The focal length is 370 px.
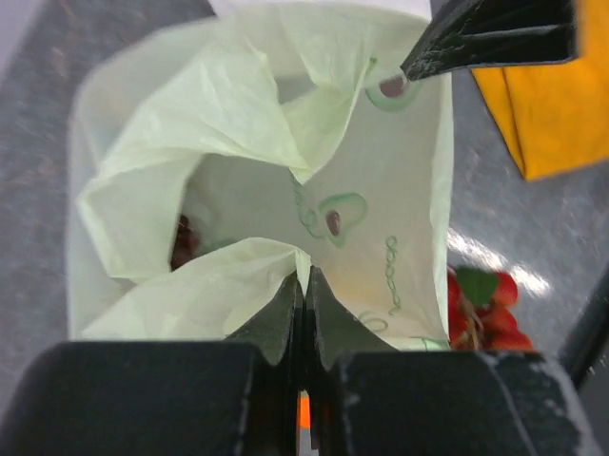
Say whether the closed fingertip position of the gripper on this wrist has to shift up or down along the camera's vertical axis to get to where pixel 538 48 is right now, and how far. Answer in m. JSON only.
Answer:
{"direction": "up", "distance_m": 0.101}

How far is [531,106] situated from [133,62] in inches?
17.37

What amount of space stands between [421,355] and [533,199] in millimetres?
441

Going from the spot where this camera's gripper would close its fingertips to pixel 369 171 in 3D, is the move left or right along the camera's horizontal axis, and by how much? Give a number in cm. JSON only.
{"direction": "right", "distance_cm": 6.2}

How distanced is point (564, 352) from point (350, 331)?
432 mm

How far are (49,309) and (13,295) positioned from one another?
44 millimetres

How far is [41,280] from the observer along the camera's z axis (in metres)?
0.42

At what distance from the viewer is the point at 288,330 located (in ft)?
0.28

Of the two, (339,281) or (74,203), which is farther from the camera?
(74,203)

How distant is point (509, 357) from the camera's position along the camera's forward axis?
33 mm

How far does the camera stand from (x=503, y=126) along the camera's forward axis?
402mm

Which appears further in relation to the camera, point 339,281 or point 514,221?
point 514,221

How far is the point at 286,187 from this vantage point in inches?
16.02

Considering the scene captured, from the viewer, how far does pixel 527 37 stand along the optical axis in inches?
6.47

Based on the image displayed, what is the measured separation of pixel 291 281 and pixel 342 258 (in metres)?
0.26

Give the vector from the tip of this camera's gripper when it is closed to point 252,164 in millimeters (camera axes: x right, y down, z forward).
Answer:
(-61, -89, 259)

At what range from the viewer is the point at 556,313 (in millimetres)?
401

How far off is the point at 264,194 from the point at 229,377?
38.2cm

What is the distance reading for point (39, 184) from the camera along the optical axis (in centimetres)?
42.1

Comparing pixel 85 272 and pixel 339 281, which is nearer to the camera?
pixel 339 281

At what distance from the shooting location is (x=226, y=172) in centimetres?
40.8

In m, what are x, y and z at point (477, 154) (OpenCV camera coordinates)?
(0.183, -0.082, 0.407)

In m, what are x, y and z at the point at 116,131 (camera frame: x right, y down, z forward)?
(-0.218, -0.111, 0.418)

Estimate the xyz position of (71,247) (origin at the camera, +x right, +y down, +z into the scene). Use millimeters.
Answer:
(-270, 21, 418)

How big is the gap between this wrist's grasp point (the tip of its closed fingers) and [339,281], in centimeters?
22.6
